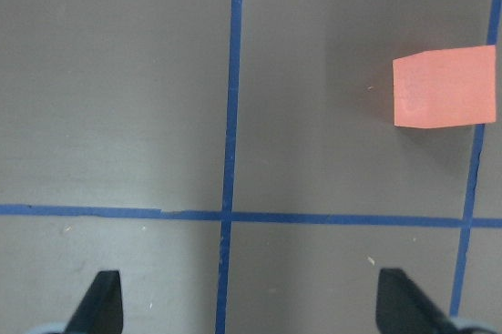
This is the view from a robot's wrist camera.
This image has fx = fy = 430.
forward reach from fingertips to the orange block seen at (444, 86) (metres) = 0.209
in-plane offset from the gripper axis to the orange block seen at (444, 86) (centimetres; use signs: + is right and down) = (16.7, -7.3)
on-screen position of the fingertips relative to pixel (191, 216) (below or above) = below
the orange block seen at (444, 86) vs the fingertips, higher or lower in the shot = higher
